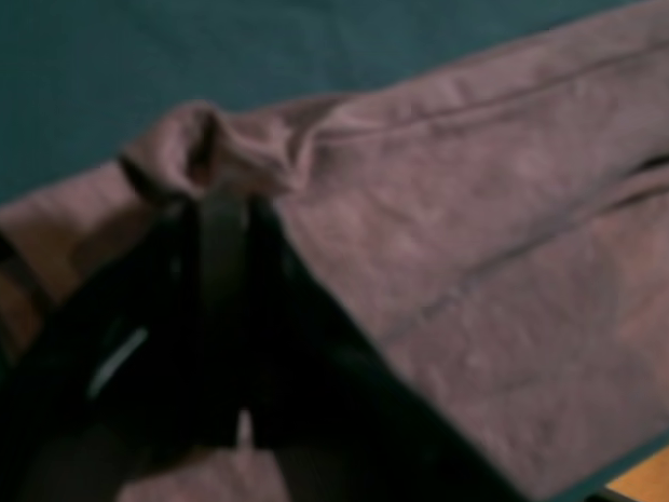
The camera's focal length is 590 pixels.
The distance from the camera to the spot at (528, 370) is 23 centimetres.
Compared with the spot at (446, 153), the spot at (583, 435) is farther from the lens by 6 centimetres.
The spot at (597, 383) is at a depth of 25 centimetres.
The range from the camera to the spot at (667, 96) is 23 centimetres.
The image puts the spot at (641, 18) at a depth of 23 centimetres.
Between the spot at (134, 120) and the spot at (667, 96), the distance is 18 centimetres.
